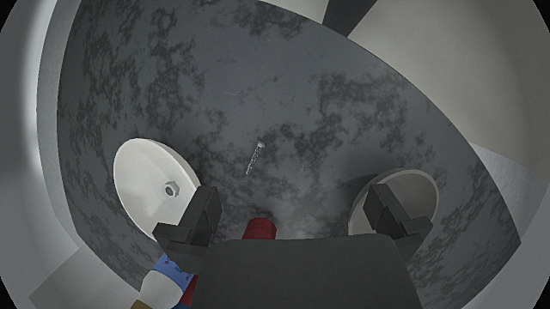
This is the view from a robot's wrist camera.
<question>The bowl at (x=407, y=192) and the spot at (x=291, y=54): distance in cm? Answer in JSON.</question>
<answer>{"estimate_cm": 16.6}</answer>
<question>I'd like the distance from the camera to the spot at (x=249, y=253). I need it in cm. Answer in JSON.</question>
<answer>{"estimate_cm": 5.2}</answer>
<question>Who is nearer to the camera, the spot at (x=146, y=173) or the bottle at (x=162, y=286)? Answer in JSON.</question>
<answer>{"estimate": "bottle at (x=162, y=286)"}</answer>
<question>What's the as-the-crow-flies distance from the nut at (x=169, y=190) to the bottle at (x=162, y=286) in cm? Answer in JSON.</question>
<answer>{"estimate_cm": 10.2}</answer>
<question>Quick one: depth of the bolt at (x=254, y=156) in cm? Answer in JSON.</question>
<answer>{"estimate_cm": 15.8}</answer>
